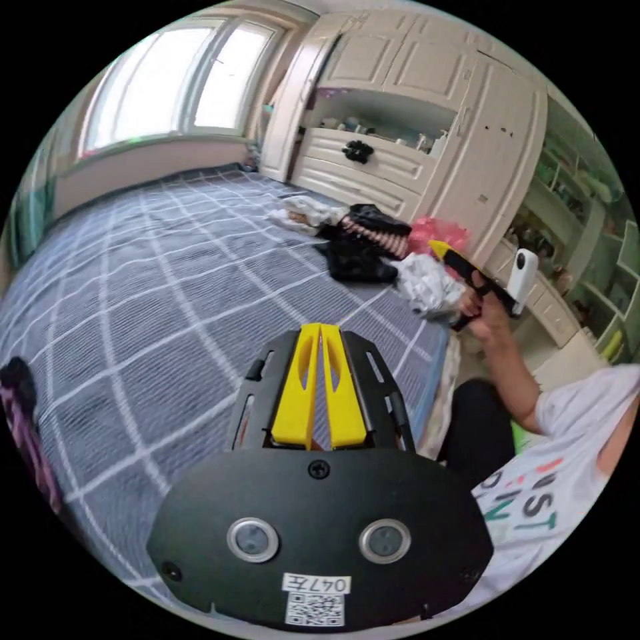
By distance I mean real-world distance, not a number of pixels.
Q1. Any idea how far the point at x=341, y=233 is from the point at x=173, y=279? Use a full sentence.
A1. The segment joining the point at x=341, y=233 and the point at x=173, y=279 has a length of 61.5 cm.

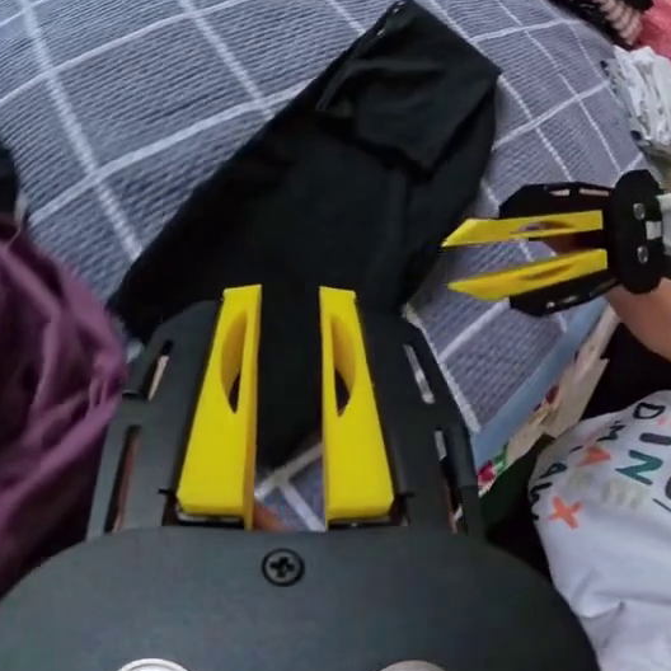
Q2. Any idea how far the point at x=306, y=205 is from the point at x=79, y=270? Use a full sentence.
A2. The segment joining the point at x=306, y=205 and the point at x=79, y=270 has a length of 20.9 cm.

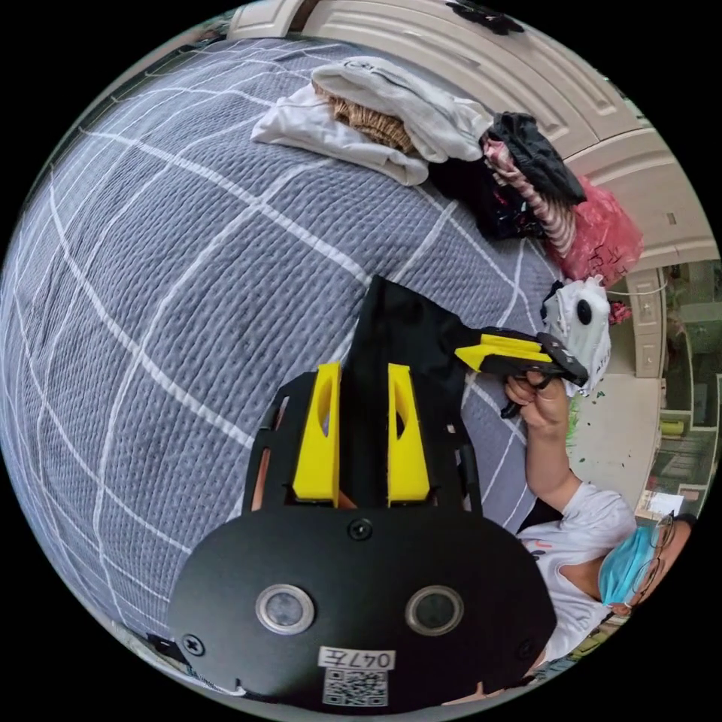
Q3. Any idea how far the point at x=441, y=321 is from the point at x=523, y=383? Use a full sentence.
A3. The segment joining the point at x=441, y=321 and the point at x=523, y=383 has a length of 12.7 cm.

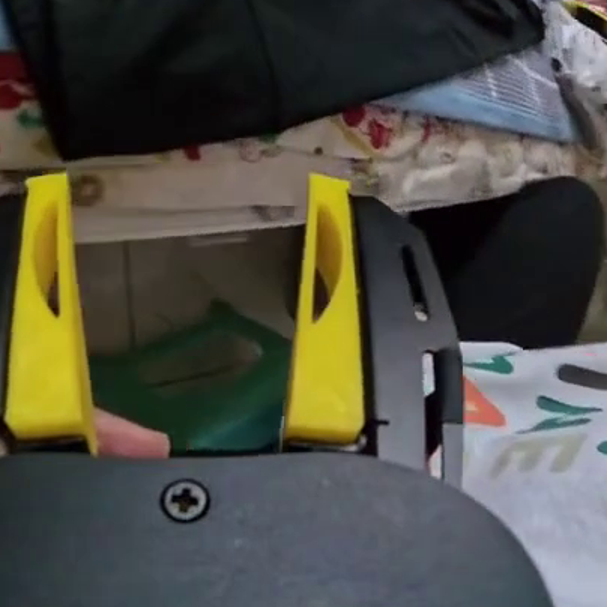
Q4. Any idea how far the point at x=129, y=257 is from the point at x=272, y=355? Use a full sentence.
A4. The segment joining the point at x=129, y=257 and the point at x=272, y=355 has a length of 28.7 cm.

